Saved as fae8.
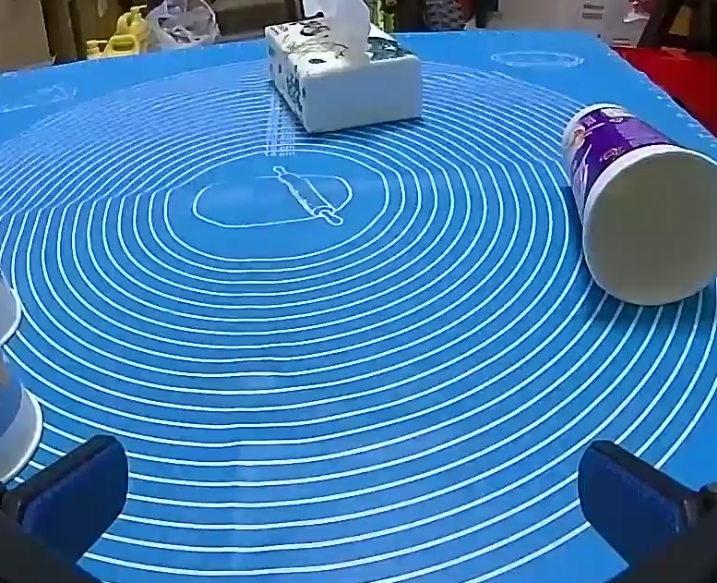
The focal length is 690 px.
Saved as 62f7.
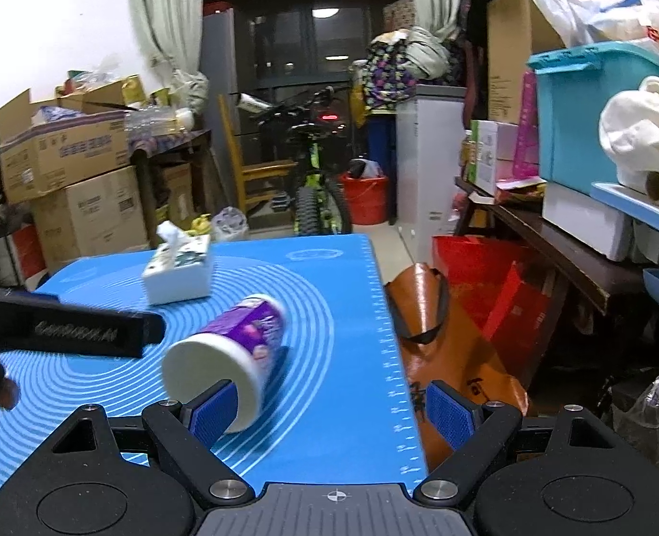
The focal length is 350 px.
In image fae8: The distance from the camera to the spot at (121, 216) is 41 centimeters.
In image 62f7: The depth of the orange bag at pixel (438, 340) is 61 centimeters.
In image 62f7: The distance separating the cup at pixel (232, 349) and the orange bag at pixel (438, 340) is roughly 47 centimeters.
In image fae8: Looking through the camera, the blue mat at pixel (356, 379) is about 29 centimeters away.
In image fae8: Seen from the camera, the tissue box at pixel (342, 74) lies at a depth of 47 centimeters.
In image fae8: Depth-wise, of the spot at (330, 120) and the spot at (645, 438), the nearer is the spot at (645, 438).
